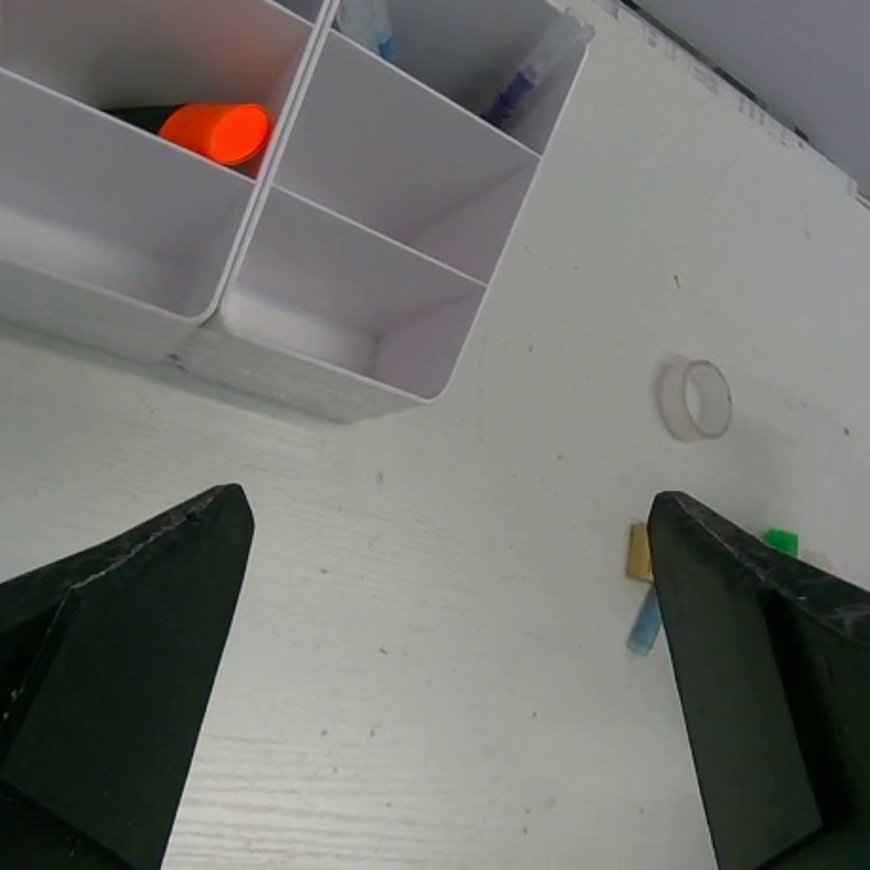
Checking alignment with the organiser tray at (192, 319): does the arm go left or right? left
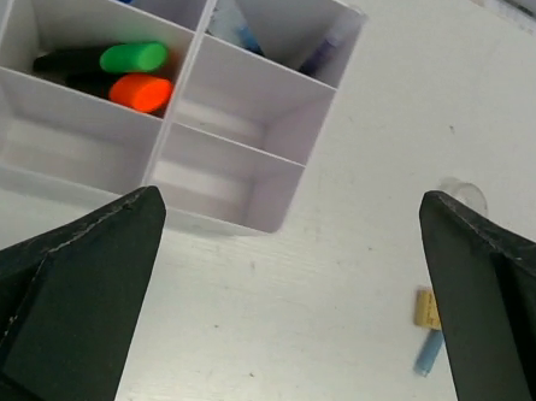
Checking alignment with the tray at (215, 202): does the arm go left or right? left
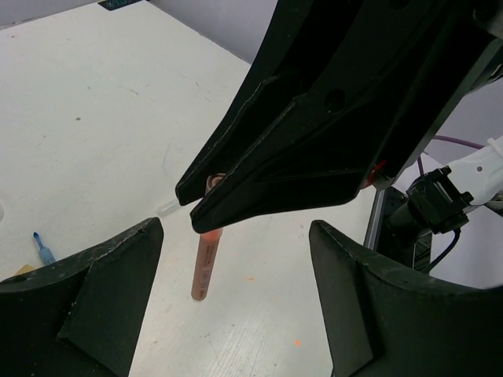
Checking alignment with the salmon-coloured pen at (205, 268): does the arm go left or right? left
